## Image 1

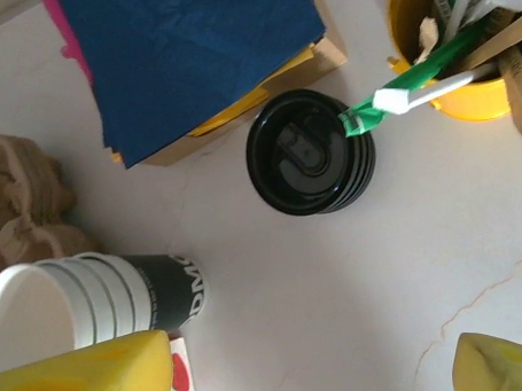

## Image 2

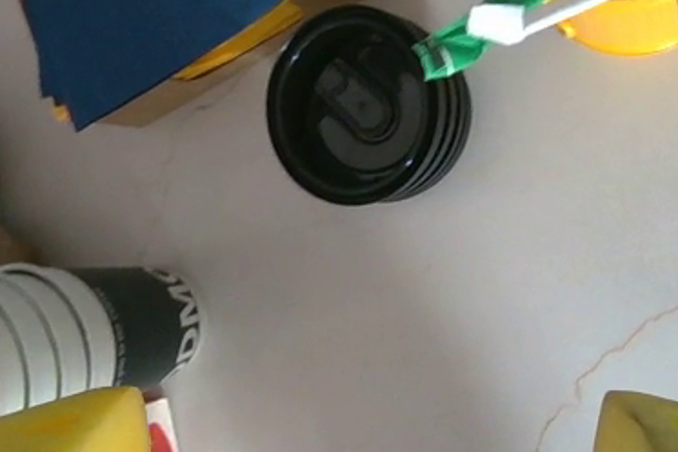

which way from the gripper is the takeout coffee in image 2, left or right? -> left
